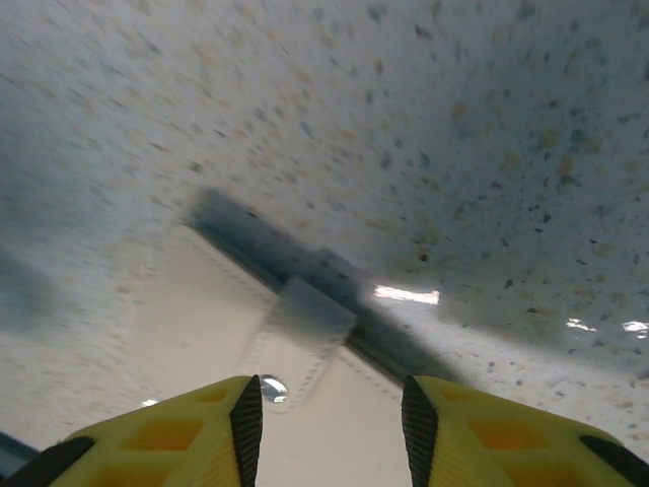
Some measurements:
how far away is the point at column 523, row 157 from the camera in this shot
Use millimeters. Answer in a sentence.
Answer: The camera sees the point at column 523, row 157 at a depth of 90mm.
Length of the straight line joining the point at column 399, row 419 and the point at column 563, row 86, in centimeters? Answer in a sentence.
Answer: As the crow flies, the point at column 399, row 419 to the point at column 563, row 86 is 9.1cm.
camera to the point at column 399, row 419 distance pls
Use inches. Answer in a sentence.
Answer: The point at column 399, row 419 appears at a camera distance of 4.3in.
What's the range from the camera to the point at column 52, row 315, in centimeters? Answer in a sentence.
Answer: From the viewpoint of this photo, the point at column 52, row 315 is 19.3cm away.
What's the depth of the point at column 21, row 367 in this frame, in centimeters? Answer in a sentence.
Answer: The camera is separated from the point at column 21, row 367 by 22.5cm.
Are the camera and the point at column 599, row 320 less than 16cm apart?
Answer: Yes
